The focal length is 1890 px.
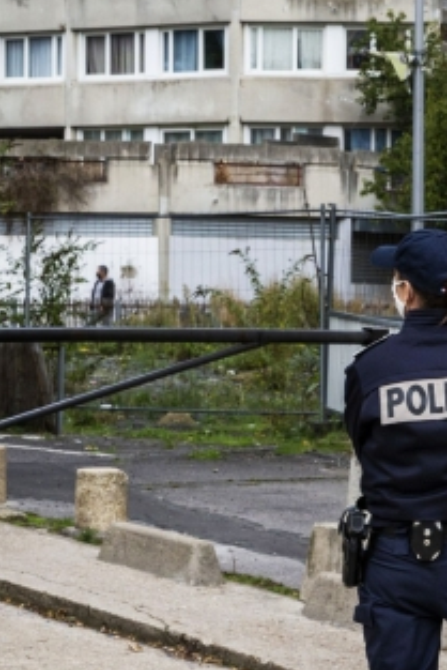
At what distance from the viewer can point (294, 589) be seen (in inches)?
381

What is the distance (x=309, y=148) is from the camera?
50494mm

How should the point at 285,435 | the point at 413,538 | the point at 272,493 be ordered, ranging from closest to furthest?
1. the point at 413,538
2. the point at 272,493
3. the point at 285,435

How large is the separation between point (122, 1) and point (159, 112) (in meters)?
3.52

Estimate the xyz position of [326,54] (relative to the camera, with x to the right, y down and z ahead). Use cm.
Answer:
(309, -843, 5668)

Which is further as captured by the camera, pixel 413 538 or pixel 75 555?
pixel 75 555

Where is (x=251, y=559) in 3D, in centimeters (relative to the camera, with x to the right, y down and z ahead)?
(16, 127, 1074)

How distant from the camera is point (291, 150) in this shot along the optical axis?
165 feet

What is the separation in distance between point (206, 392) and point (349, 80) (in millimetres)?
37349

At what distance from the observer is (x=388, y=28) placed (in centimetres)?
5340

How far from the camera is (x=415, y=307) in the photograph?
16.8 feet

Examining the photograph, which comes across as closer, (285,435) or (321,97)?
(285,435)

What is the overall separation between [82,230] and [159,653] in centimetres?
1806

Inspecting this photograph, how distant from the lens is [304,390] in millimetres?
19826

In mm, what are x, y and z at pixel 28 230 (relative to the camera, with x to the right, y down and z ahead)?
(-2112, -1138, 20529)

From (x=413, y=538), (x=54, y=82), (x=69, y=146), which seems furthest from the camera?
(x=54, y=82)

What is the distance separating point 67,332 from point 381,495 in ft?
22.4

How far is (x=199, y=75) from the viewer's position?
5658 cm

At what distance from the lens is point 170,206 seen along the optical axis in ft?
163

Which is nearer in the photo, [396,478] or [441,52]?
[396,478]

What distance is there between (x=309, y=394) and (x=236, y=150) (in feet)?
100

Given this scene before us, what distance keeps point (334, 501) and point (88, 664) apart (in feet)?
19.7

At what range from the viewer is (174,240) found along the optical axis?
75.0 ft
